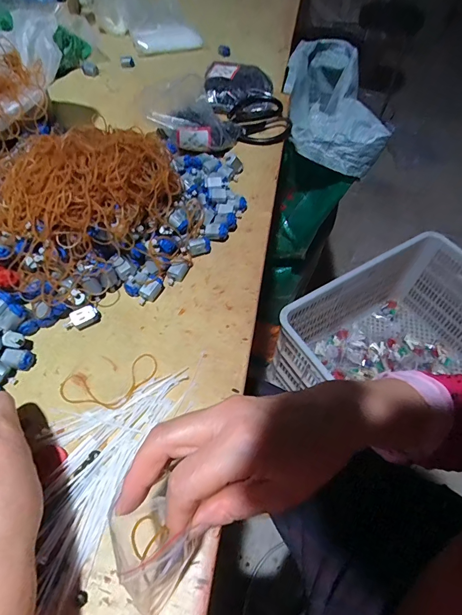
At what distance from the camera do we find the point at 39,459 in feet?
1.059

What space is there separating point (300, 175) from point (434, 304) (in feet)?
2.505

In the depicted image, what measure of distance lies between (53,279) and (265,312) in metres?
0.642

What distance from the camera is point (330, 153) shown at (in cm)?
62.2

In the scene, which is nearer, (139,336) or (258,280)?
(139,336)

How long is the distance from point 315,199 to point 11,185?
52.4 cm

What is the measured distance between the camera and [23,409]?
1.158ft

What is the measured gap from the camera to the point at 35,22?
47.6 centimetres

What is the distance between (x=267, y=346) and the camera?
1.137 m

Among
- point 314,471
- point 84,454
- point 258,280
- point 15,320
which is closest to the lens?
point 314,471

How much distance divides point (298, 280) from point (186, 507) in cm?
75.2

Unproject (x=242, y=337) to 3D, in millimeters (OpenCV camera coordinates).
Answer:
(12, 32, 399)

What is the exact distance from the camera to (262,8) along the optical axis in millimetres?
934

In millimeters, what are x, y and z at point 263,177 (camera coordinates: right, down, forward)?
(48, -193, 550)

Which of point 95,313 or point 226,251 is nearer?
point 95,313

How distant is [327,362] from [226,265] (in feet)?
2.604

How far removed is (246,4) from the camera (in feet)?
3.140

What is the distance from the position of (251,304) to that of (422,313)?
101.6cm

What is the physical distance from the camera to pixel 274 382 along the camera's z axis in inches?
43.04

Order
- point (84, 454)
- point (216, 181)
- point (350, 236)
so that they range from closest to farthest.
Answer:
point (84, 454), point (216, 181), point (350, 236)

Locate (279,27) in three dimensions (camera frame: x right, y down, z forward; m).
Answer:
(0.112, -0.650, 0.861)

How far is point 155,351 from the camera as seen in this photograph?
387mm

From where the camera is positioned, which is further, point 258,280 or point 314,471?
point 258,280
